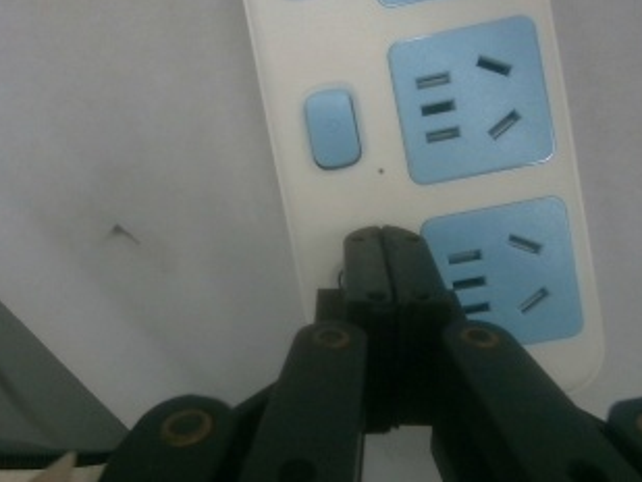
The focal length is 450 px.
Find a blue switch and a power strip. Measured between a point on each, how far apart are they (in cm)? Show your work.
Blue switch: at (333, 127), depth ≈ 10.6 cm
Power strip: at (441, 98), depth ≈ 10.4 cm
Difference across the image ≈ 2.6 cm
Depth difference = 10.6 - 10.4 = 0.2 cm
Straight-line distance = √(difference across the image² + depth difference²) = √(2.6² + 0.2²) = 2.6 cm
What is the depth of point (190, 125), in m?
0.137
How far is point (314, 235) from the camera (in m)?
0.109
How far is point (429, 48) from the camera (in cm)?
10.4
